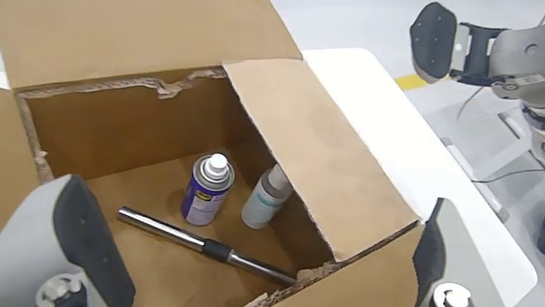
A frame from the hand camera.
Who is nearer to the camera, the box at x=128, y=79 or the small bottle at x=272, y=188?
the box

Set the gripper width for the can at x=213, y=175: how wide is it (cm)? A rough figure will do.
4 cm

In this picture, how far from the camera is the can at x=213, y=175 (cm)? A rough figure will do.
35 cm

